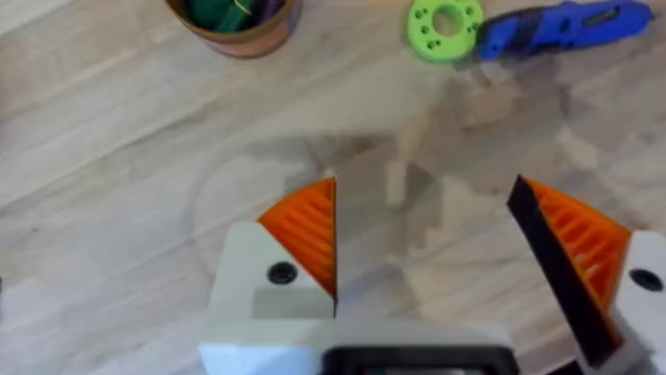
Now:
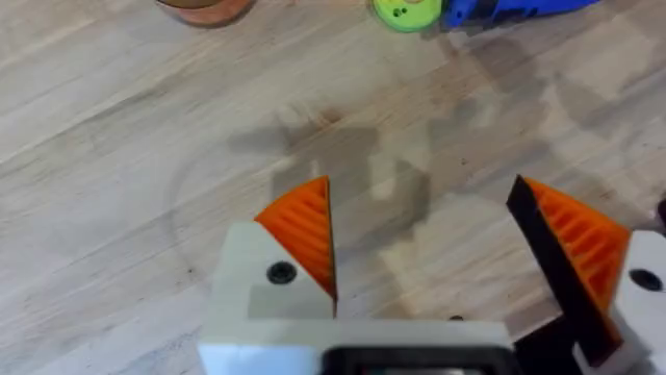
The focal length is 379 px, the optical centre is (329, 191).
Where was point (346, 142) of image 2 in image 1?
[375, 170]
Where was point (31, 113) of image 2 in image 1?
[76, 137]
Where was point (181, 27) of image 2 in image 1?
[219, 57]
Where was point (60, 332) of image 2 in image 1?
[93, 350]
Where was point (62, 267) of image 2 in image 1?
[98, 286]
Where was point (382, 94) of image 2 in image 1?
[412, 123]
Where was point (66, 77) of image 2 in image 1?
[109, 104]
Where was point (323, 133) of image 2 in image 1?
[352, 161]
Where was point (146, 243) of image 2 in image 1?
[177, 265]
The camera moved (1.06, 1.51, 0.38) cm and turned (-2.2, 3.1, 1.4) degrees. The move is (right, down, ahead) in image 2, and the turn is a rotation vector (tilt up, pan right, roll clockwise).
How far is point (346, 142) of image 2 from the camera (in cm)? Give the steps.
Same point in image 1: (375, 170)
Lens distortion: small
Corrected for the turn = (375, 170) rotated by (2.2, -3.1, -1.4) degrees = (354, 155)
Disparity in y = 155 - 142 = 13 px
Pixels from centre = 155 - 191 = -36 px
Depth = (focal length * move down - pixels from centre * move ahead) / disparity = (379 * 1.51 - (-36) * 0.38) / 13 = (572.29 - (-13.68)) / 13 = 585.97 / 13 = 45.1 cm
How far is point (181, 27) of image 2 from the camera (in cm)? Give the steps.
Same point in image 1: (219, 57)
Lens distortion: small
Corrected for the turn = (219, 57) rotated by (2.2, -3.1, -1.4) degrees = (191, 41)
Disparity in y = 41 - 27 = 14 px
Pixels from centre = 41 - 191 = -150 px
Depth = (focal length * move down - pixels from centre * move ahead) / disparity = (379 * 1.51 - (-150) * 0.38) / 14 = (572.29 - (-57)) / 14 = 629.29 / 14 = 44.9 cm
